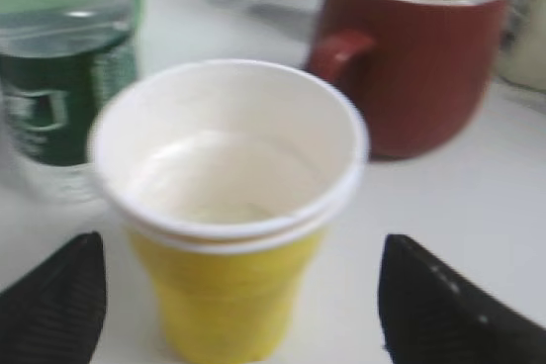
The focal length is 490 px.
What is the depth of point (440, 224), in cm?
20.7
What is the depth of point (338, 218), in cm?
20.9
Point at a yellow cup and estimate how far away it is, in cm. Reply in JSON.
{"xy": [227, 160], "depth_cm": 15.7}
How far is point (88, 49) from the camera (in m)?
0.178
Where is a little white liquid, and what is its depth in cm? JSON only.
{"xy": [213, 177], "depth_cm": 15.6}
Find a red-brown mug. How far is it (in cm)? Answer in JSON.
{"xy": [406, 42], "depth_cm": 20.4}
